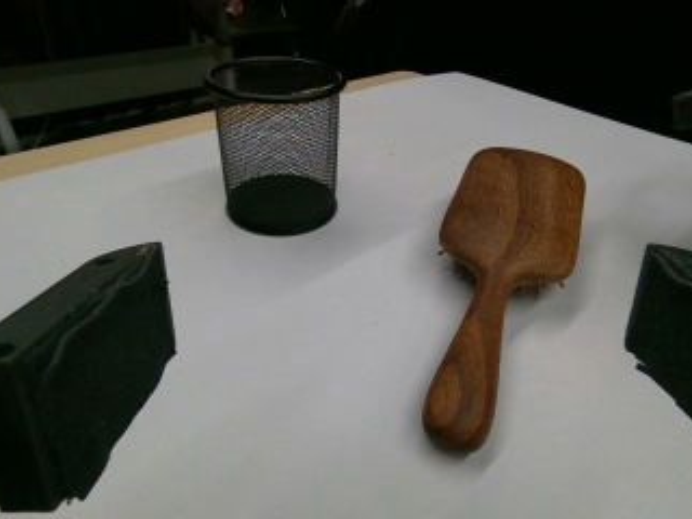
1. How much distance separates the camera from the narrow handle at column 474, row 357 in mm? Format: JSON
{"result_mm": 215}
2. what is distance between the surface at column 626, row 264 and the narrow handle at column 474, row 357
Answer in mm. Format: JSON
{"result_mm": 179}
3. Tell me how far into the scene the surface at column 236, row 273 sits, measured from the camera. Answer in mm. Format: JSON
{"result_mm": 297}
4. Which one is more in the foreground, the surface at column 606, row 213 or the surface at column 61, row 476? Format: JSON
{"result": "surface at column 61, row 476"}
